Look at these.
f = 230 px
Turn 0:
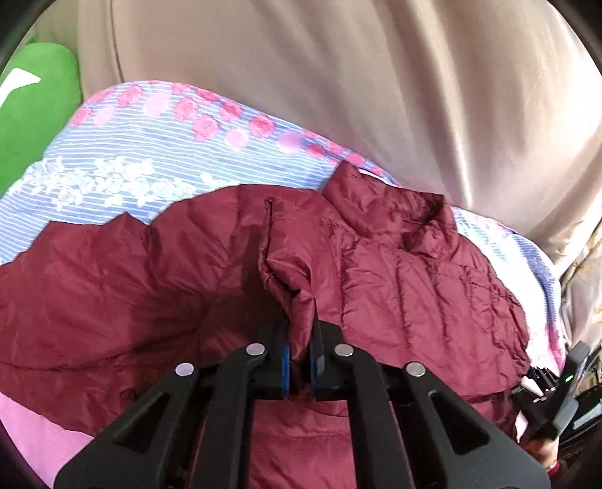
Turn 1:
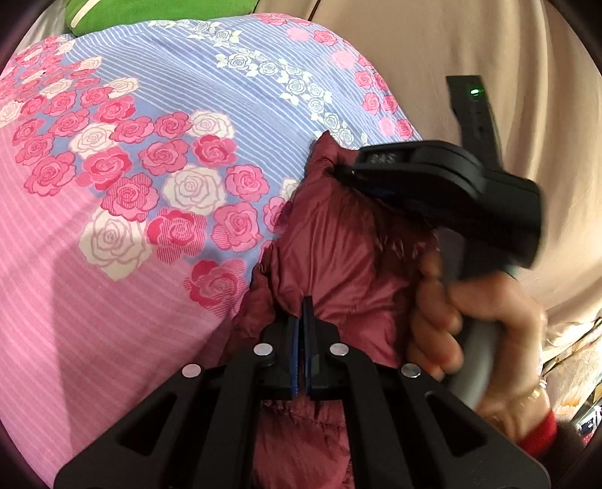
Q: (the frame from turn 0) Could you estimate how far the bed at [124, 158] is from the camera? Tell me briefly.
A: 201 millimeters.
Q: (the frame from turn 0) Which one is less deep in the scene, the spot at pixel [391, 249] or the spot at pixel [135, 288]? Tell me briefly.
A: Going with the spot at pixel [135, 288].
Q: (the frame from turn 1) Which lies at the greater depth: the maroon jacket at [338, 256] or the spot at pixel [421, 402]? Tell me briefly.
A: The maroon jacket at [338, 256], by depth.
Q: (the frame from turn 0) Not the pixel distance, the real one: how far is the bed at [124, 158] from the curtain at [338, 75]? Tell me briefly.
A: Just about 272 millimeters.
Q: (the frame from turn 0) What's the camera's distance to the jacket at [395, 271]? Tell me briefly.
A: Its depth is about 225 millimeters.
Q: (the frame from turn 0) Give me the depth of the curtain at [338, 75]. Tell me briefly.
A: Close to 218 millimeters.
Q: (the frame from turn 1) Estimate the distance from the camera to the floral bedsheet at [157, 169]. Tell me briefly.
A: About 112 millimeters from the camera.
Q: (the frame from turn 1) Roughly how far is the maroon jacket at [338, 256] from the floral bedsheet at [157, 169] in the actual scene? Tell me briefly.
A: I'd say 120 millimeters.
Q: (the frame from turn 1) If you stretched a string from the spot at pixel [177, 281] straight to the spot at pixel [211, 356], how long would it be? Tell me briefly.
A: The distance is about 37 millimeters.
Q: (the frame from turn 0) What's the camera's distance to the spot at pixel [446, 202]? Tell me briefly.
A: Its depth is about 272 millimeters.
